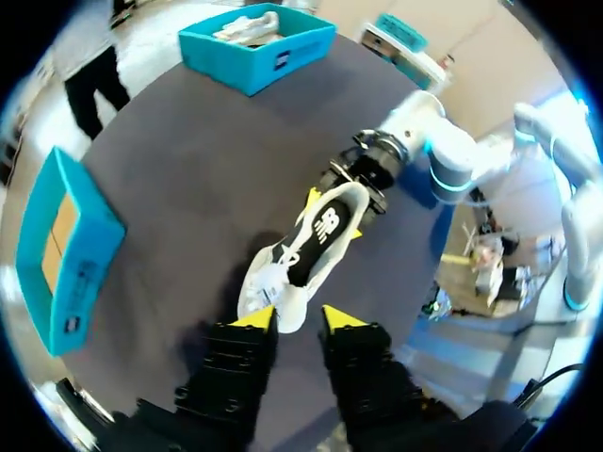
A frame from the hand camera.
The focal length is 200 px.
Measured from the camera, the spot at pixel (257, 67) is 313 mm away.
Of the two, the spot at pixel (304, 223) and the spot at pixel (165, 138), the one nearest the camera is the spot at pixel (304, 223).
The distance between the lens and the spot at pixel (220, 320) is 309 mm.
The spot at pixel (165, 138) and the spot at pixel (180, 240) are 236 mm apart.
In this image, the depth of the spot at pixel (134, 211) is roughly 297 mm.
Looking at the spot at pixel (449, 259) and the spot at pixel (180, 240), what sits nearer the lens is the spot at pixel (180, 240).
The actual distance between the spot at pixel (304, 223) and the spot at pixel (134, 211) is close to 341 mm.
